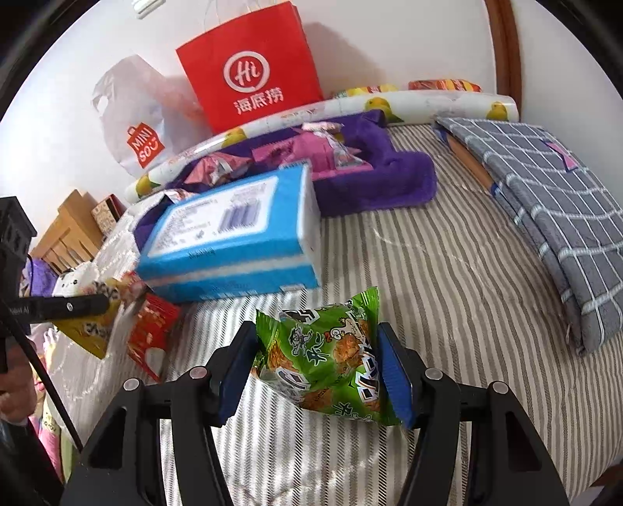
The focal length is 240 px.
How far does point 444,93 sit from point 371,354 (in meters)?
0.44

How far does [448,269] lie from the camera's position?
15.9 centimetres

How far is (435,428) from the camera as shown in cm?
4.8

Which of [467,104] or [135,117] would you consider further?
[135,117]

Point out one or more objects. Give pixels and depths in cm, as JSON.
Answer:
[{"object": "blue box", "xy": [234, 234], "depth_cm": 14.8}, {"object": "crinkled green snack packet", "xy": [327, 358], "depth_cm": 9.1}]

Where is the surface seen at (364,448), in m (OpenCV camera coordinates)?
(0.026, 0.101, 0.101)

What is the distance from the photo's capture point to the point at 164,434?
0.12 metres

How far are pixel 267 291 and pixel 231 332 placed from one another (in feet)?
0.14

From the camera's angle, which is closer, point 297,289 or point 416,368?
point 416,368

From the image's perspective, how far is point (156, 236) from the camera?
0.18m

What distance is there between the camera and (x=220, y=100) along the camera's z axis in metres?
0.35

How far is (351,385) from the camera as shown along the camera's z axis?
0.09m

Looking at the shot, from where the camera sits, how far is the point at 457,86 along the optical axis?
1.103 feet

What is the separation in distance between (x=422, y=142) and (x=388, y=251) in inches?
8.93

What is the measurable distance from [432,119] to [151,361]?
1.643ft

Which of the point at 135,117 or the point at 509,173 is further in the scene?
the point at 135,117

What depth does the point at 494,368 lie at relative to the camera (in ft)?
0.35

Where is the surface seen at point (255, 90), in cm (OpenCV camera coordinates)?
(-11.0, -31.7, 34.0)
